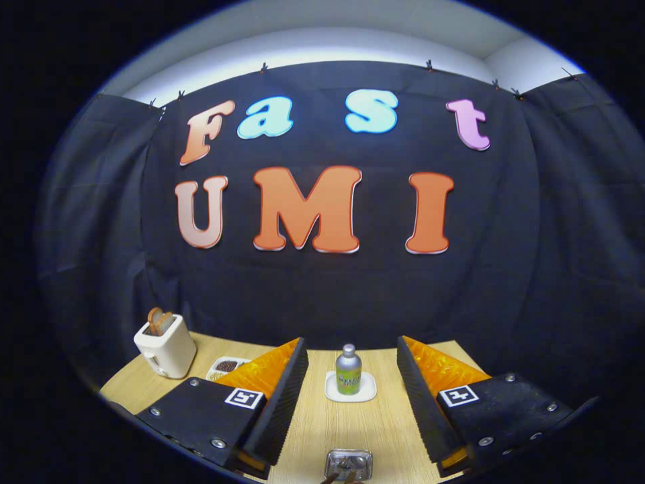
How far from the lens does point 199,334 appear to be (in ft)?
2.445

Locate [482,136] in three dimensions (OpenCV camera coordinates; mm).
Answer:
(562, -463, 560)

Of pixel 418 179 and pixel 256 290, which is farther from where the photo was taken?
pixel 256 290

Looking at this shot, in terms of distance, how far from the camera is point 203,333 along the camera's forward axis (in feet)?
2.859

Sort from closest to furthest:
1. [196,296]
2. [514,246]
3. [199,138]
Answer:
[514,246], [199,138], [196,296]

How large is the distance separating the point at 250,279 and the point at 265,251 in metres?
0.139

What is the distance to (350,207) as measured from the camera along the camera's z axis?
68.1cm

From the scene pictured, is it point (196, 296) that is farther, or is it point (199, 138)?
point (196, 296)

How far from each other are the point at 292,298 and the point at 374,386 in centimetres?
44.2

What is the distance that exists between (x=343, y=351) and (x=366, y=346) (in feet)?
1.336

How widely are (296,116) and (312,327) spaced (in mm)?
885

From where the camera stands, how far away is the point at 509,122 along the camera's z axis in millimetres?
492

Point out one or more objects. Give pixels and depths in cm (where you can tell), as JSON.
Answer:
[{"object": "white coaster", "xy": [351, 397], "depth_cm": 41.3}, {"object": "toaster", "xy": [167, 345]}, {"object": "shiny metal tray", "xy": [349, 463]}, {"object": "worktop", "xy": [347, 424]}]

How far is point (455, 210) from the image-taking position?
635 millimetres

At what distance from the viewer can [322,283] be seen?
0.740 metres

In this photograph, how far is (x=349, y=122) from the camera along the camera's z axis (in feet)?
2.096

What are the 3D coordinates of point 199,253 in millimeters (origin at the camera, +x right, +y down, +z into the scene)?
(-502, 45, 795)

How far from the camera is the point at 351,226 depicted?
0.693 meters
